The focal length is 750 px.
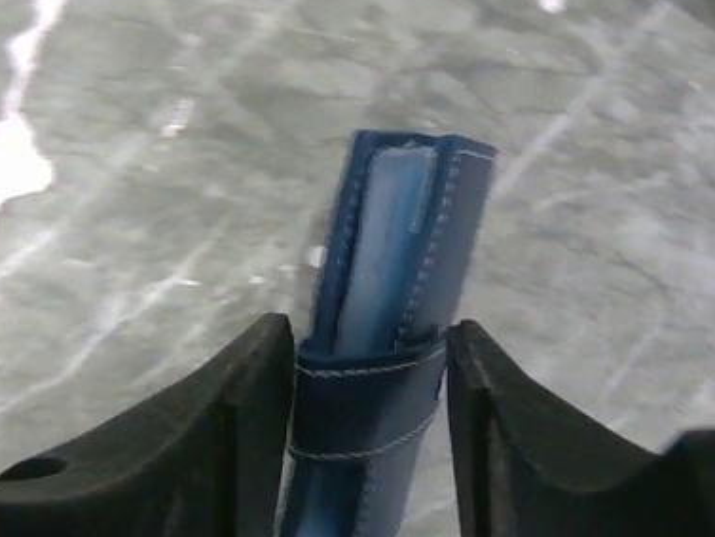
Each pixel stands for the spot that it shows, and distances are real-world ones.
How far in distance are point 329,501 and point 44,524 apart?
0.104 meters

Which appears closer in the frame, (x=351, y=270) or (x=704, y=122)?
(x=351, y=270)

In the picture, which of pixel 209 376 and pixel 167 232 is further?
pixel 167 232

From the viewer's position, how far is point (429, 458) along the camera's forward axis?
0.231 meters

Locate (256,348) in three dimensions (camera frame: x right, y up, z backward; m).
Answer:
(-0.017, -0.013, -0.128)

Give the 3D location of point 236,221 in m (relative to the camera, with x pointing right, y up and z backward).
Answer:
(-0.031, 0.013, -0.197)

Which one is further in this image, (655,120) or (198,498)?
(655,120)

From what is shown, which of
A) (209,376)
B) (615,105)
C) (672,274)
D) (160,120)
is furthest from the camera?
(672,274)

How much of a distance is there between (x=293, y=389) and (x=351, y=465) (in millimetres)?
20

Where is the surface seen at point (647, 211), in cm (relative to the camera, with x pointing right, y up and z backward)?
(9.0, 1.8, -22.6)

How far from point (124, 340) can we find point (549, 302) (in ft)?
0.403

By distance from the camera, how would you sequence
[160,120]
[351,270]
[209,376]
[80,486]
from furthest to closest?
[160,120] → [351,270] → [209,376] → [80,486]

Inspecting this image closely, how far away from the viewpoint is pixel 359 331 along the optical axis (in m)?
0.141

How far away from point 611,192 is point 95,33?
149 millimetres

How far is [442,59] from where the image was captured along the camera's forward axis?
19.8 centimetres

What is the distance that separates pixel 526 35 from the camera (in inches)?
7.95

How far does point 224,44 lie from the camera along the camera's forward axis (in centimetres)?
18.4

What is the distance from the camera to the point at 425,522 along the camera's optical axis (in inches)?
9.33

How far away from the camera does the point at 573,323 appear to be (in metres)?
0.231

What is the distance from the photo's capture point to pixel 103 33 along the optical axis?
0.177 meters

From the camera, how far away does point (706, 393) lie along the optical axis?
25.2 centimetres

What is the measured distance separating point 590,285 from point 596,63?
6.7cm
